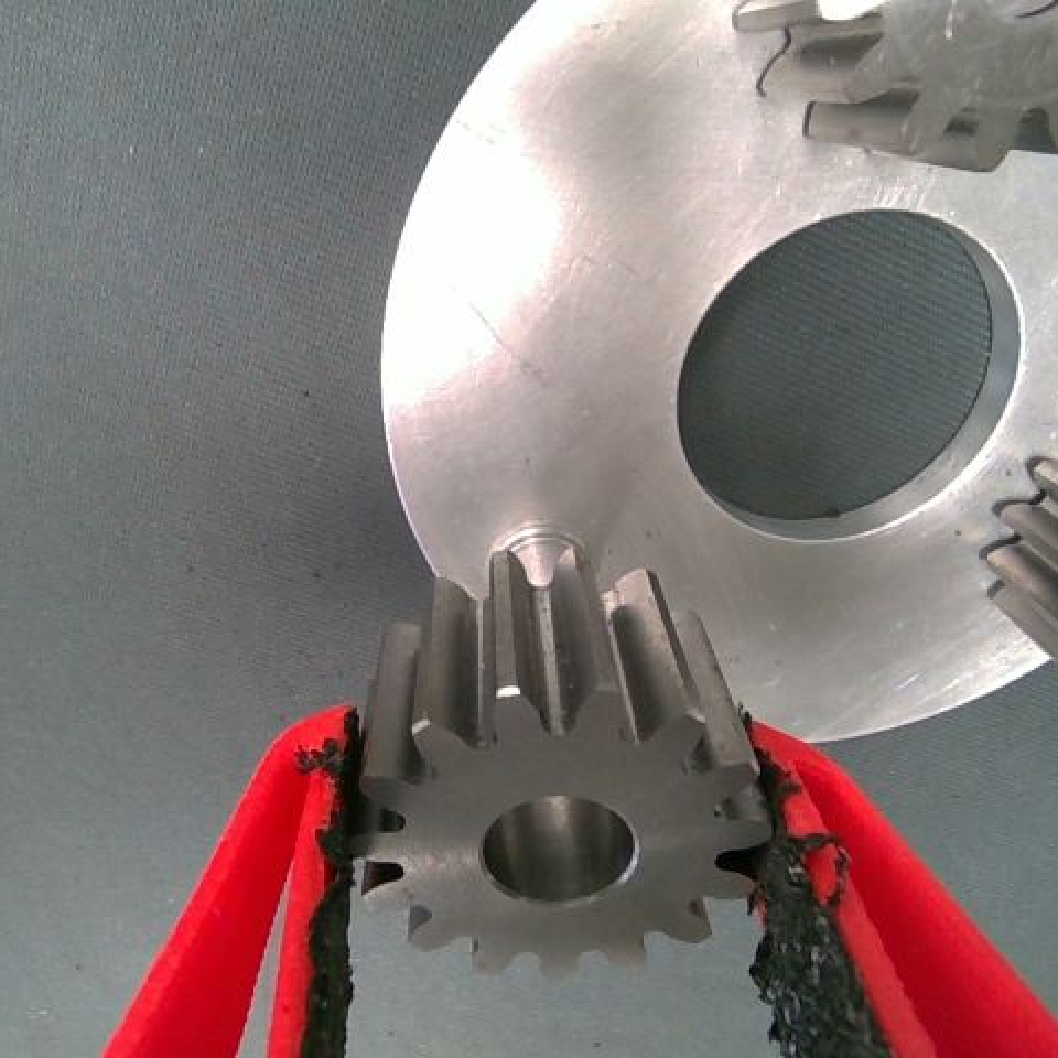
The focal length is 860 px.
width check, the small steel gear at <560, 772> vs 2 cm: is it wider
yes

